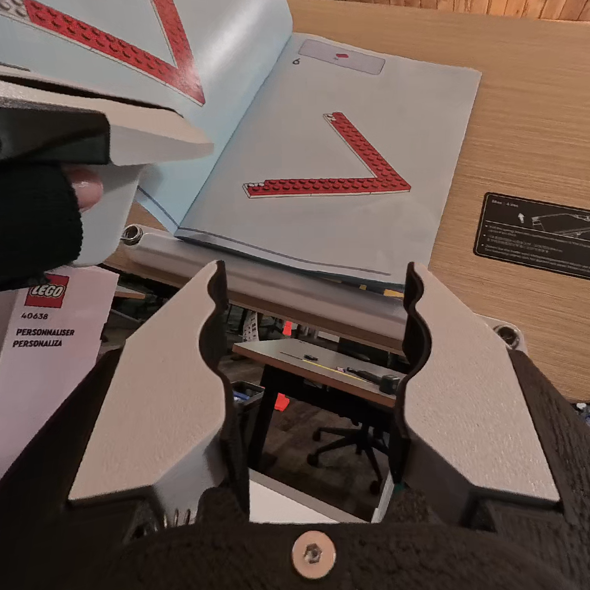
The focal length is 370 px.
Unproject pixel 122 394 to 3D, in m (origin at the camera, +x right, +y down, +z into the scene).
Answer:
(-0.036, 0.021, 0.082)

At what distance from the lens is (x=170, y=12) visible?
187mm

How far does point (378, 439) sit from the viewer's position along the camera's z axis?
2.257 m

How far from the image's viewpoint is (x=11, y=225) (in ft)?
0.334

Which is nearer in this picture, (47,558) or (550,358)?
(47,558)

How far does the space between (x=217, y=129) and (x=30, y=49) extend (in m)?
0.083

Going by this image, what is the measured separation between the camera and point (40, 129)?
0.318 feet

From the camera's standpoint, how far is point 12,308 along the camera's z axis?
0.217m

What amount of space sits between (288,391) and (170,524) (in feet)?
5.067

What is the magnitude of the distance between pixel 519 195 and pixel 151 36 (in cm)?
20.1

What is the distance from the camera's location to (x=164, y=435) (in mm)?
72

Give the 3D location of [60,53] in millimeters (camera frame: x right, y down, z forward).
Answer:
(-95, -98, 159)

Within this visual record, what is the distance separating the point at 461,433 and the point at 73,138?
12.2cm

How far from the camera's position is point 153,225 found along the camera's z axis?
215 millimetres

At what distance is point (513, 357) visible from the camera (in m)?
0.085

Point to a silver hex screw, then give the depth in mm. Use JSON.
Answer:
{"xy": [313, 555], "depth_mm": 52}

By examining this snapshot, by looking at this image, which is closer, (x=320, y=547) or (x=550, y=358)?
(x=320, y=547)
